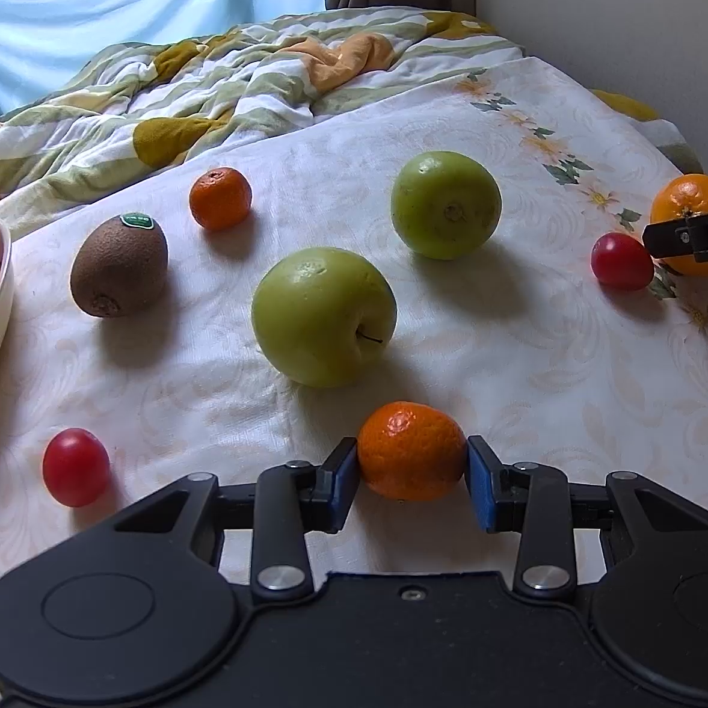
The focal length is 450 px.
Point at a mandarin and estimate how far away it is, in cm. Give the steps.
Location: (410, 450)
Edges: (357, 451), (466, 451)
Size in the image = 466 − 357 = 109 px
Real size ≈ 3.3 cm
Depth = focal length × real size / size in the image = 450 × 3.3 / 109 = 13.6 cm
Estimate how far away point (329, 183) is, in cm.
24.6
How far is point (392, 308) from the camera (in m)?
0.167
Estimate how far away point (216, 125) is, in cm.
53.9
